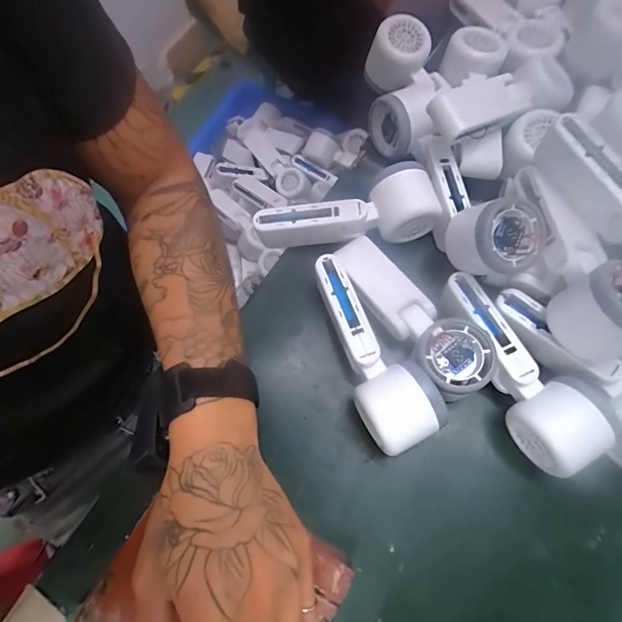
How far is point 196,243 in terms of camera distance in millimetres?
313

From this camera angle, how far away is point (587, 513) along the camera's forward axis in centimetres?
30.6

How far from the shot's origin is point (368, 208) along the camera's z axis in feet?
1.168

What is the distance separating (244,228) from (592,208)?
53.5 centimetres

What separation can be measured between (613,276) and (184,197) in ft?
1.037

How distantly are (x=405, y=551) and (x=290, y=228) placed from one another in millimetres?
277

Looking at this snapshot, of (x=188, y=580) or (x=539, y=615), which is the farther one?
(x=539, y=615)

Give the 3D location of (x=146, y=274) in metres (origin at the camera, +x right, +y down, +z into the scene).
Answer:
(-0.129, -0.028, 0.311)

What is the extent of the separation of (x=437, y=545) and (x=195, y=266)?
283mm

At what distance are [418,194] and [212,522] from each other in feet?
0.965

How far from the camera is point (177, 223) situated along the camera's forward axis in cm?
31.2

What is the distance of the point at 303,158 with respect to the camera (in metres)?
0.710

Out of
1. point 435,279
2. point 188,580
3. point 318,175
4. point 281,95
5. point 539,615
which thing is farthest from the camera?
point 281,95

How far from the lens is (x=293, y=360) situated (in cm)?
35.5

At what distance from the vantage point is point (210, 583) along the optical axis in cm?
19.9

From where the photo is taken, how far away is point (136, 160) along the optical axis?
294mm

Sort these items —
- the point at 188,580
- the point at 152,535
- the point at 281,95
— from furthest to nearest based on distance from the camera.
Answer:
the point at 281,95
the point at 152,535
the point at 188,580

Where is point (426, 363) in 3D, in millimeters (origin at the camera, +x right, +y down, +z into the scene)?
(87, 40, 300)

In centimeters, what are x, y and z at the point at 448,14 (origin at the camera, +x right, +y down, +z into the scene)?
(16.2, -34.9, 46.8)

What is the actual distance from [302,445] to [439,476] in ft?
0.371

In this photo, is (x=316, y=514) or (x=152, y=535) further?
(x=316, y=514)

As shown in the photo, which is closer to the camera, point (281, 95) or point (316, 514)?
point (316, 514)

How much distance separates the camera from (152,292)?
305 mm
